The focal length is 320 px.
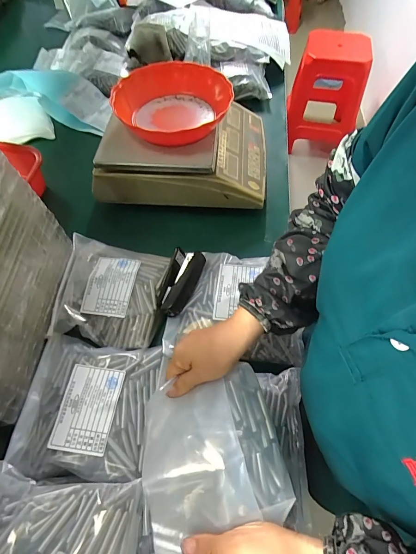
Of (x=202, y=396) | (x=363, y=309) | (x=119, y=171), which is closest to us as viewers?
(x=363, y=309)

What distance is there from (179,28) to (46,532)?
3.386ft

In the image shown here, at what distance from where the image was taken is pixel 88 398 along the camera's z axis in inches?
15.43

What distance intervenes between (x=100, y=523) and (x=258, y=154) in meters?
0.63

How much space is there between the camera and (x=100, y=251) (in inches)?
20.49

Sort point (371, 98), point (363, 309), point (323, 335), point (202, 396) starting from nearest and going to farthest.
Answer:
point (363, 309)
point (323, 335)
point (202, 396)
point (371, 98)

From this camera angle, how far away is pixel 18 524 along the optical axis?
310 mm

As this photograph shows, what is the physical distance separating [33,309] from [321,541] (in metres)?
0.40

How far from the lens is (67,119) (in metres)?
0.76

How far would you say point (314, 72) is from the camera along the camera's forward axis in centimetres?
157.3

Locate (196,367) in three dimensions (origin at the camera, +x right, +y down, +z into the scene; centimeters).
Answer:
(-1.2, 9.5, 33.2)

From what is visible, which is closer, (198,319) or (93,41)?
(198,319)

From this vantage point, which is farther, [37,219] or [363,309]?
[37,219]

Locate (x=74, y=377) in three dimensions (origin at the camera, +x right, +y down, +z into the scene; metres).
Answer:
(-0.173, 0.130, 0.408)

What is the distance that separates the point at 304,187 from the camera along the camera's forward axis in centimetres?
204.1

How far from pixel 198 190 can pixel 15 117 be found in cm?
56.3

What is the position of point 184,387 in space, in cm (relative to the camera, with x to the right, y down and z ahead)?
(-2.6, 11.9, 34.1)

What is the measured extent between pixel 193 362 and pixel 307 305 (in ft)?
0.46

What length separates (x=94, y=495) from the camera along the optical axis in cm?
32.9

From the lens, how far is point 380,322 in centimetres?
20.2

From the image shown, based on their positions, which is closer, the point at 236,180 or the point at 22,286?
the point at 22,286

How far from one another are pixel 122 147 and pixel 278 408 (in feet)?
1.58

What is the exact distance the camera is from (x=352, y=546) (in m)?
0.23
